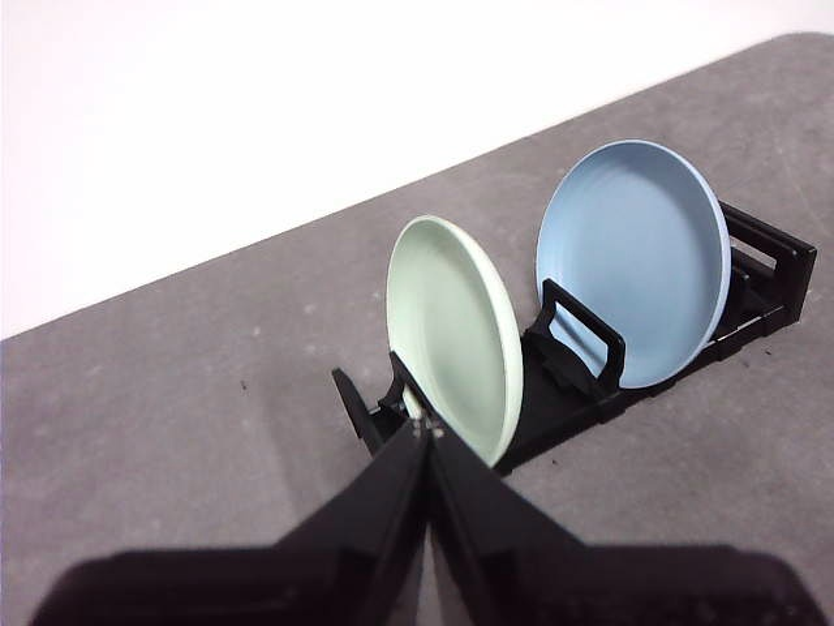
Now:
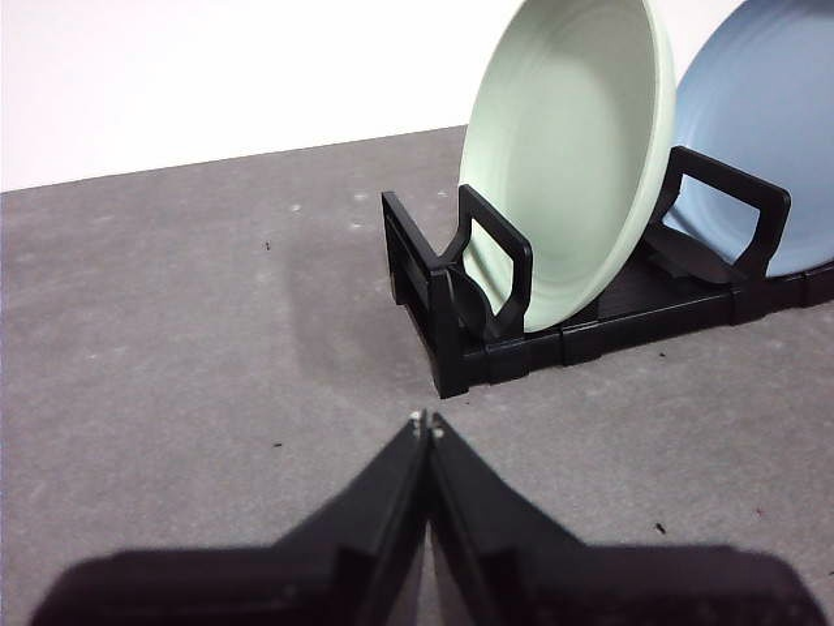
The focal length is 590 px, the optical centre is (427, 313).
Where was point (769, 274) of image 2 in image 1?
[622, 386]
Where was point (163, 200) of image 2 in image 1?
[139, 337]
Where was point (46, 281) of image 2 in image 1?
[70, 455]
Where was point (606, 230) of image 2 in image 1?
[496, 409]
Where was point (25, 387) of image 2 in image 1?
hidden
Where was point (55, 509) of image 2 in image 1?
out of view
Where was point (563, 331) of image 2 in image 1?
hidden
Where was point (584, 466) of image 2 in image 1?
hidden
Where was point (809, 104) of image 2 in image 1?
[638, 243]
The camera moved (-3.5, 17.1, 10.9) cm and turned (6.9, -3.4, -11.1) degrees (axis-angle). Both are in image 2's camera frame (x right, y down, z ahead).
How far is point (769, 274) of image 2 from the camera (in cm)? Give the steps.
Same point in image 1: (622, 386)
Lens distortion: small
Corrected for the turn = (622, 386) rotated by (-6.9, 3.4, 11.1) degrees = (642, 503)
Disparity in y = 503 - 274 = 229 px
Pixels from centre = 503 - 313 = 190 px
Depth = (focal length * move down - pixels from centre * move ahead) / disparity = (590 * 17.1 - 190 * 10.9) / 229 = (10089 - 2071) / 229 = 8018 / 229 = 35.0 cm
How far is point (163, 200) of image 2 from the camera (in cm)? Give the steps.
Same point in image 1: (139, 337)
Lens distortion: small
Corrected for the turn = (139, 337) rotated by (-6.9, 3.4, 11.1) degrees = (173, 355)
Disparity in y = 355 - 200 = 155 px
Pixels from centre = 355 - 313 = 42 px
Depth = (focal length * move down - pixels from centre * move ahead) / disparity = (590 * 17.1 - 42 * 10.9) / 155 = (10089 - 457.8) / 155 = 9631.2 / 155 = 62.1 cm
